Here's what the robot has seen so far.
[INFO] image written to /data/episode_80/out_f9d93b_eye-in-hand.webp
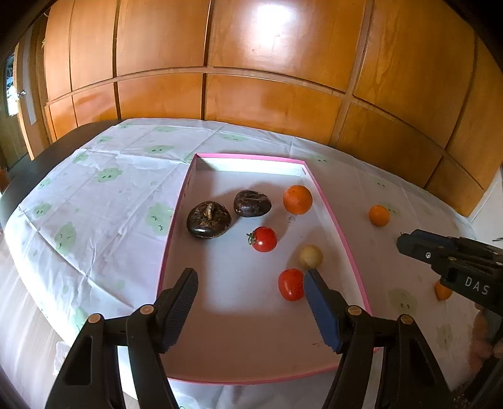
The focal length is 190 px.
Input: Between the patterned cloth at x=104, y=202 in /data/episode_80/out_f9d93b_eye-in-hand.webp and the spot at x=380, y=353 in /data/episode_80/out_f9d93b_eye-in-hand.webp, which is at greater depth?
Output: the patterned cloth at x=104, y=202 in /data/episode_80/out_f9d93b_eye-in-hand.webp
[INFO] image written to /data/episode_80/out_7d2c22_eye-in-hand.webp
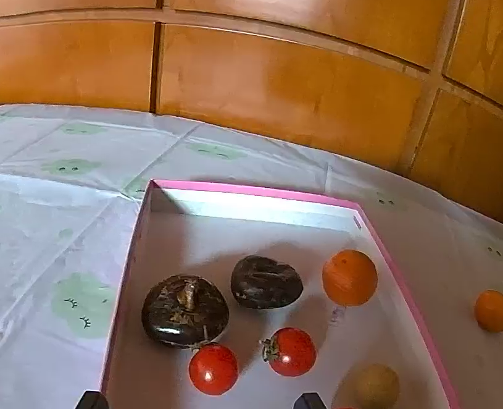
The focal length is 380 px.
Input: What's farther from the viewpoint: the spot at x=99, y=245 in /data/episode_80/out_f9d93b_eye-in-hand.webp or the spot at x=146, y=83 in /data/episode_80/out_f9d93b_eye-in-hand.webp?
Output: the spot at x=146, y=83 in /data/episode_80/out_f9d93b_eye-in-hand.webp
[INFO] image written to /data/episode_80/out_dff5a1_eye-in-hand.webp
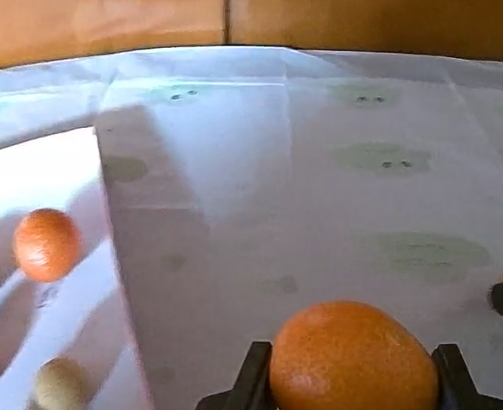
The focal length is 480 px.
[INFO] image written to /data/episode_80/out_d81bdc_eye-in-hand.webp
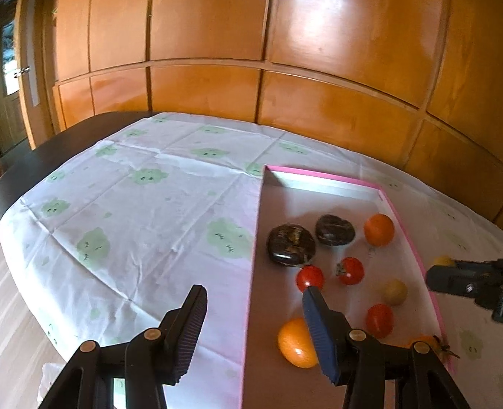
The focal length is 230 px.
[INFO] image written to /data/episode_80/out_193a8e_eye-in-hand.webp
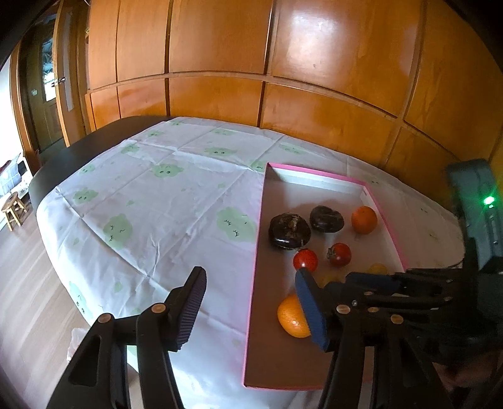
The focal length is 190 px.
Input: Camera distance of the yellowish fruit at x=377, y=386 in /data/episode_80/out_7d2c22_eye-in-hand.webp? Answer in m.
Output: roughly 0.181 m
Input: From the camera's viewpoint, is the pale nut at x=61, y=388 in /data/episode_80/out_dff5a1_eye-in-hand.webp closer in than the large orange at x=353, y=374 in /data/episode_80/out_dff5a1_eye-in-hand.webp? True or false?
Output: false
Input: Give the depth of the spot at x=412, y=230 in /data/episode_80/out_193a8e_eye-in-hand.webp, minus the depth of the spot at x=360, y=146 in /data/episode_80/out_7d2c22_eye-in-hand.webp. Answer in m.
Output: -0.254 m
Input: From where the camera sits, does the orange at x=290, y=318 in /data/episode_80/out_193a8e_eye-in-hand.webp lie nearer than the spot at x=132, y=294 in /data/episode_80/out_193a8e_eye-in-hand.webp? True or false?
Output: true
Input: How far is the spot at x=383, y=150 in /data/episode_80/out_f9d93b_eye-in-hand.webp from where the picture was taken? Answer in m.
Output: roughly 0.429 m
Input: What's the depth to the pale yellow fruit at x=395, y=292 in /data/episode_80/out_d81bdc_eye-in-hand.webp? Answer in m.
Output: roughly 0.175 m
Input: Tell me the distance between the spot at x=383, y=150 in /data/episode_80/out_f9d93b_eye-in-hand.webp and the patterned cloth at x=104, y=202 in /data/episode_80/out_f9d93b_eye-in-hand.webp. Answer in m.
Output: roughly 0.661 m
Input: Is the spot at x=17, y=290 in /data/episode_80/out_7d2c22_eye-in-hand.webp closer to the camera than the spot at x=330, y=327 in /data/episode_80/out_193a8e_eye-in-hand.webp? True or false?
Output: false
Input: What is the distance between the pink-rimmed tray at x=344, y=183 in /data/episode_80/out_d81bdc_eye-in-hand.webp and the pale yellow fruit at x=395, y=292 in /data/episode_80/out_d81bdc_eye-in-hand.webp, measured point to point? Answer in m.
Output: roughly 0.180 m
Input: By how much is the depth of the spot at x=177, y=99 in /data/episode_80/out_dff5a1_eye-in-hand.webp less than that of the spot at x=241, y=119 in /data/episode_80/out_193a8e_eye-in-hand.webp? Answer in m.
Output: 0.134 m
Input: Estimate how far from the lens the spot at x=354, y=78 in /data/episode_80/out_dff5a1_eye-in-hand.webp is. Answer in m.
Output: roughly 0.434 m
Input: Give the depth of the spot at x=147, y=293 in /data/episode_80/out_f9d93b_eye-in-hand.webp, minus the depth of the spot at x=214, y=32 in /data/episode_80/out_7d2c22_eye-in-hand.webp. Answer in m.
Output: -0.333 m
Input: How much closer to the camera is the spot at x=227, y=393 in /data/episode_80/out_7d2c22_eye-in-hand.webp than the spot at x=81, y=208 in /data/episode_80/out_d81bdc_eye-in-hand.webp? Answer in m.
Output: 0.082 m
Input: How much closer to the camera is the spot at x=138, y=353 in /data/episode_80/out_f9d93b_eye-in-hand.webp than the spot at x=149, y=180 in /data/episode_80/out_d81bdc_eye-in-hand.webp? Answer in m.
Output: 0.275 m
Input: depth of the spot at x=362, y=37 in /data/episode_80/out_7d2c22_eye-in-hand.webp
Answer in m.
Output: roughly 0.458 m
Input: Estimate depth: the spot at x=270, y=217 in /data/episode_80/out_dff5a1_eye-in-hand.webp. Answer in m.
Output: roughly 0.296 m
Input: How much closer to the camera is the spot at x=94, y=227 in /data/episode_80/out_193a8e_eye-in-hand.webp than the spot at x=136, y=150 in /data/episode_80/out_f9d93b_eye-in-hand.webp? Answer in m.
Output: 0.134 m
